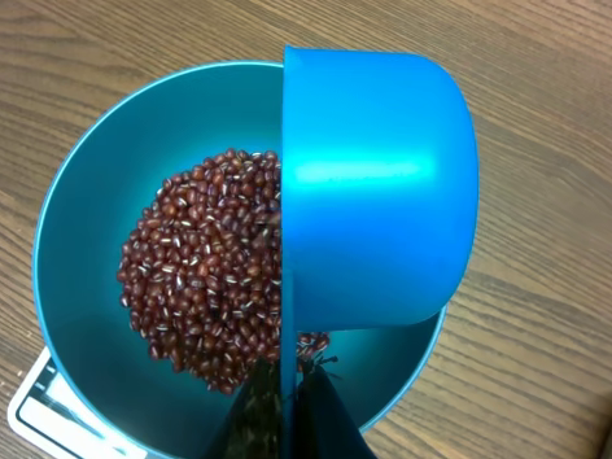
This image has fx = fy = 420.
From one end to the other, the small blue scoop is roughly 7.0 centimetres.
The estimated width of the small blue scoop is 4.6 centimetres.
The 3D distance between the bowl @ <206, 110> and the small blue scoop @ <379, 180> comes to 13.6 centimetres.
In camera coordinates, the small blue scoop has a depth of 9.3 centimetres.
